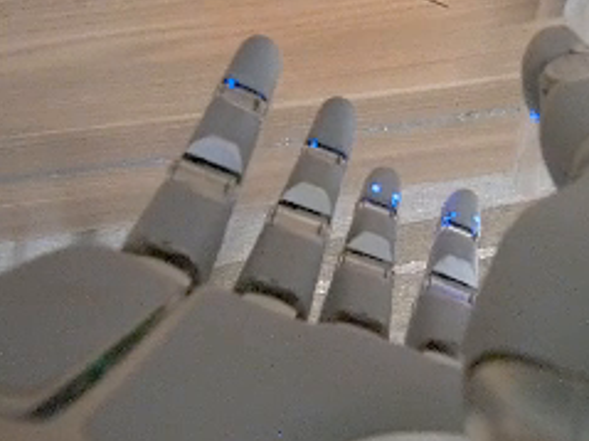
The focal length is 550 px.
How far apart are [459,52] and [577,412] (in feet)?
1.01

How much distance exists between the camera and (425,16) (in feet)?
0.91

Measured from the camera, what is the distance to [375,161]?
1.862ft

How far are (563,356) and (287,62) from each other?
29.1 cm

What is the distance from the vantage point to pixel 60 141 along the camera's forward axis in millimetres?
426

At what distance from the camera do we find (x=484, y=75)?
1.178 ft

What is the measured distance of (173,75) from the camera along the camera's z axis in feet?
1.08

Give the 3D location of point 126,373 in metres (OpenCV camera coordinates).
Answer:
(-0.018, 0.016, 0.067)

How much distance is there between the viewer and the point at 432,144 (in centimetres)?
52.7

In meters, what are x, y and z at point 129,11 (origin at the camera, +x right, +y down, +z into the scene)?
(-0.070, -0.086, 0.261)

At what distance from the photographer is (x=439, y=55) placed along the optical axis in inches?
12.73

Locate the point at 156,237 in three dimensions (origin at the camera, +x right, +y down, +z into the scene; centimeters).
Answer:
(-2.2, 0.3, 10.2)

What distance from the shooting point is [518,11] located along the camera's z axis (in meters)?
0.28

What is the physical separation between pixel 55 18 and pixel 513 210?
1.868ft

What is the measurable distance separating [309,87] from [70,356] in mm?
308

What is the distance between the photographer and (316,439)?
62 millimetres

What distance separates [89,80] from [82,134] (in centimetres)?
9.4

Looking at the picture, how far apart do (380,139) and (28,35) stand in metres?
0.29
